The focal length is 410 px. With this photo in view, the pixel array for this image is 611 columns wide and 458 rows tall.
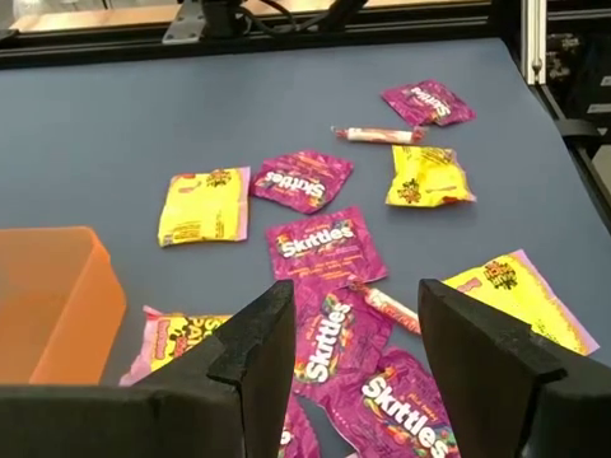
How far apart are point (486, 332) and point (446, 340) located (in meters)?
0.015

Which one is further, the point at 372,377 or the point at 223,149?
the point at 223,149

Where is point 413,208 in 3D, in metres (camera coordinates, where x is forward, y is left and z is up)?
(0.348, -0.091, 0.018)

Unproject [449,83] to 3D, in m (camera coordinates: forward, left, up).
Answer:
(0.465, -0.165, 0.166)

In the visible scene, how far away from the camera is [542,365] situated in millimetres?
61

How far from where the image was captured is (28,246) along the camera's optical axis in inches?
11.39

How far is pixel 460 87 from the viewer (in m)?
0.460

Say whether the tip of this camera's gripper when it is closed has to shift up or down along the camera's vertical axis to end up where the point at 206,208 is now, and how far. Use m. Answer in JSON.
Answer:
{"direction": "up", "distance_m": 0.038}

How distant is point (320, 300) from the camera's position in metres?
0.297

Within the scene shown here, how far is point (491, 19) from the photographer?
51.6 centimetres

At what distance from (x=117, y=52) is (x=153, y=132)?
19.8cm

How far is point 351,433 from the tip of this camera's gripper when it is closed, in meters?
0.153

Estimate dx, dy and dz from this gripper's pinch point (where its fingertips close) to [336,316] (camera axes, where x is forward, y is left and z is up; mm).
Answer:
(178, -9, -41)

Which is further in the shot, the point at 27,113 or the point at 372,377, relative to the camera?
the point at 27,113

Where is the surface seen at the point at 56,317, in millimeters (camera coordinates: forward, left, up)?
(314, 187, -67)

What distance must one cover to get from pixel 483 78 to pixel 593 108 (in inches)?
9.82

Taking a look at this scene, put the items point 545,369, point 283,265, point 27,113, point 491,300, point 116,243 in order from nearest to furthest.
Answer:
point 545,369 → point 491,300 → point 283,265 → point 116,243 → point 27,113

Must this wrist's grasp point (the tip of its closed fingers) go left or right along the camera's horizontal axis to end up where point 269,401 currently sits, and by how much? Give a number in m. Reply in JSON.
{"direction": "left", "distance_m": 0.020}

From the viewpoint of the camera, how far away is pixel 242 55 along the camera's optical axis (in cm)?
55.3

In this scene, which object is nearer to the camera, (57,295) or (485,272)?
(485,272)

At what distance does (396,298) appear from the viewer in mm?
295

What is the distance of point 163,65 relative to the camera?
554 mm

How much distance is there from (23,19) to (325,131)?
0.589 m

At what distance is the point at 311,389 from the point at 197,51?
0.475 m

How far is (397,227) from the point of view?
0.337 m

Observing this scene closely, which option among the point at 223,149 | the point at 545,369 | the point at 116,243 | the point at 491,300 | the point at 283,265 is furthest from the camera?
the point at 223,149

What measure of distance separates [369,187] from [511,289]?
0.147m
